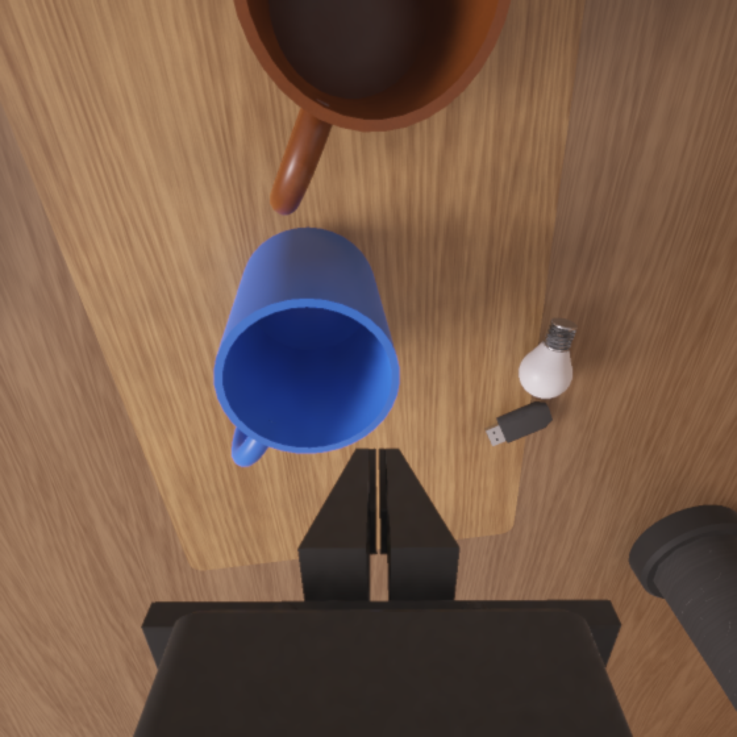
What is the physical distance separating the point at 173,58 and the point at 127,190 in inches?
2.24

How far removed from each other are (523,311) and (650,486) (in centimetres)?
18.5

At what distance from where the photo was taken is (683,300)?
0.898 feet

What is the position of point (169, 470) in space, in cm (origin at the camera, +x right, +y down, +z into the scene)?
(-12.2, 6.2, 30.2)

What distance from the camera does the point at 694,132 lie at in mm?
227

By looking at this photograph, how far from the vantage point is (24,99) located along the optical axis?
0.195 meters

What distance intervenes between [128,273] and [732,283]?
1.035 ft

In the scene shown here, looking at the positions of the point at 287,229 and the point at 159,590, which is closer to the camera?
the point at 287,229

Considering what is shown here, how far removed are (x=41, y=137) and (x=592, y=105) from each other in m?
0.234

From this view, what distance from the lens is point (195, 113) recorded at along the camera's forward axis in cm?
20.3

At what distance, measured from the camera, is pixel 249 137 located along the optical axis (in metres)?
0.210

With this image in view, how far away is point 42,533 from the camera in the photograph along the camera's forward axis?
320 millimetres

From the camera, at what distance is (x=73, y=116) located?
0.200 meters

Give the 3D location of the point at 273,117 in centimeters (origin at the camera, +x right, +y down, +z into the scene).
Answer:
(-4.0, -10.5, 20.7)

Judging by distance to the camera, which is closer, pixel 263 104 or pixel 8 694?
pixel 263 104

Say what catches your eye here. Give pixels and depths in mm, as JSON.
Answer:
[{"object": "bulb", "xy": [549, 361], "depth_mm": 259}, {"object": "plug", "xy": [520, 423], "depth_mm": 298}, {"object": "mug", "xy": [305, 352], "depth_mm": 260}]

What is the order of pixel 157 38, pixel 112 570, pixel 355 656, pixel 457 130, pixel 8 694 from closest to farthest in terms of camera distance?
pixel 355 656
pixel 157 38
pixel 457 130
pixel 112 570
pixel 8 694

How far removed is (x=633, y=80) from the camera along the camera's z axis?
213mm
